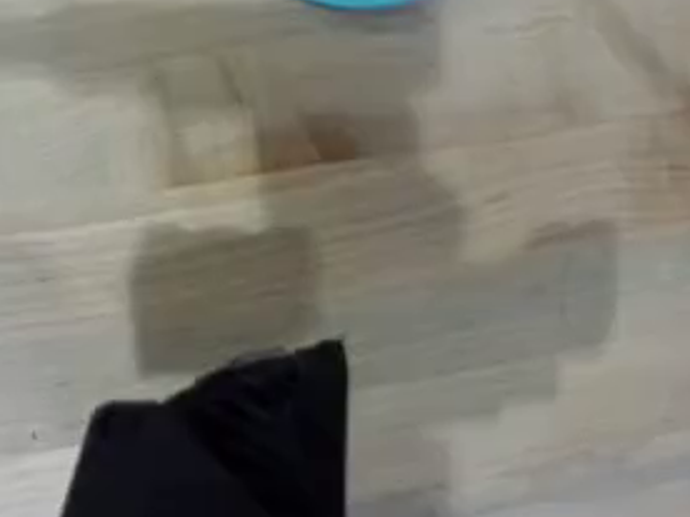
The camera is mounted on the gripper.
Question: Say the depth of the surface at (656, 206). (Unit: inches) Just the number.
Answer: 14.8

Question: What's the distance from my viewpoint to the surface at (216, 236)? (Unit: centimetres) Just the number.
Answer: 34.6

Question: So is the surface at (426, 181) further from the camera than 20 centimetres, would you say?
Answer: Yes.

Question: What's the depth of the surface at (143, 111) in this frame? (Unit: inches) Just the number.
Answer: 13.2

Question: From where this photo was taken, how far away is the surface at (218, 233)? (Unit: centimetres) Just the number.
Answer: 34.6

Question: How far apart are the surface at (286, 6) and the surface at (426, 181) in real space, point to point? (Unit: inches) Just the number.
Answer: 3.3

